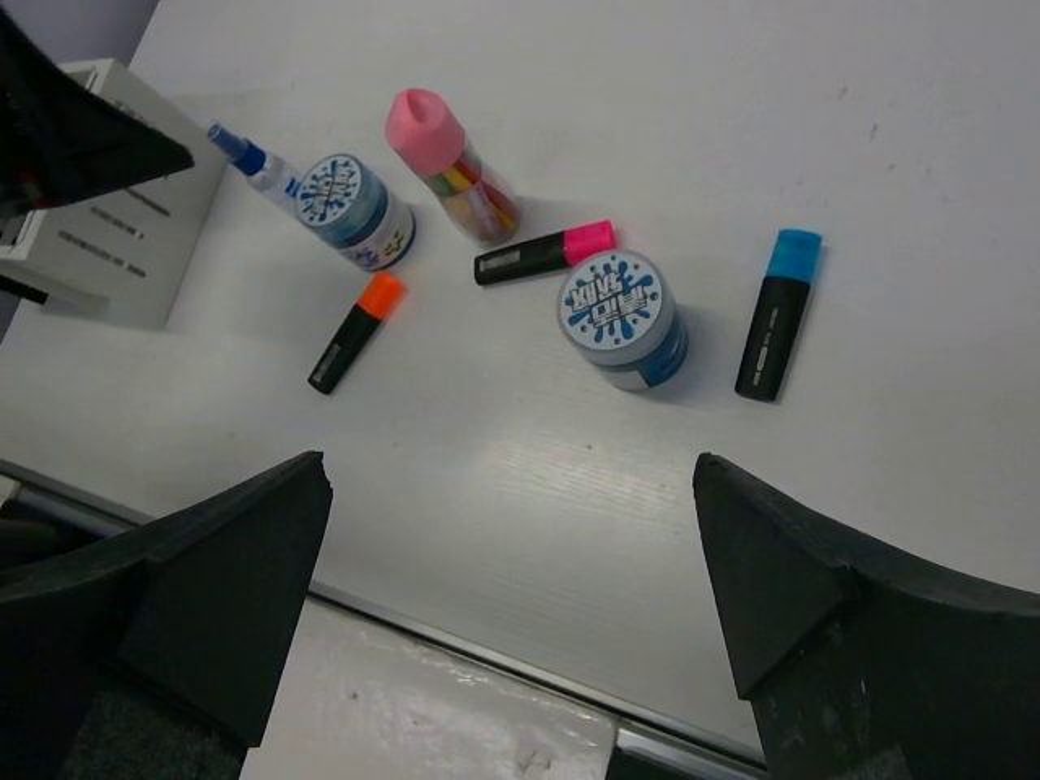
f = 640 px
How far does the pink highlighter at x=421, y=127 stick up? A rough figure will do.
roughly 13 centimetres
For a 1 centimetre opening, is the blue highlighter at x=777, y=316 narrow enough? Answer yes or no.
no
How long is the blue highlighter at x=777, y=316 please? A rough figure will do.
roughly 11 centimetres
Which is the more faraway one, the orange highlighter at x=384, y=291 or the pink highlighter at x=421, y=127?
the orange highlighter
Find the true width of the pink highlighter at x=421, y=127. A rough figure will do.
roughly 4 centimetres
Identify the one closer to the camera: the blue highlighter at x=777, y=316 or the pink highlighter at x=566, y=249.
the blue highlighter
